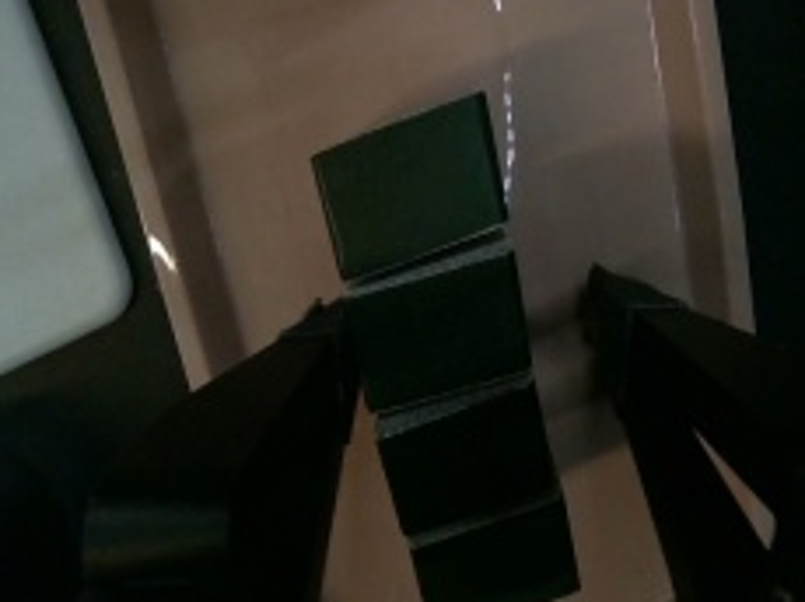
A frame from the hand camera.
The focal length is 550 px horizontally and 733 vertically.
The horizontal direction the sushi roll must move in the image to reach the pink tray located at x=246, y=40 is left.
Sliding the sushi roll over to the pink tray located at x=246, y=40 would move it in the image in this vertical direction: up.
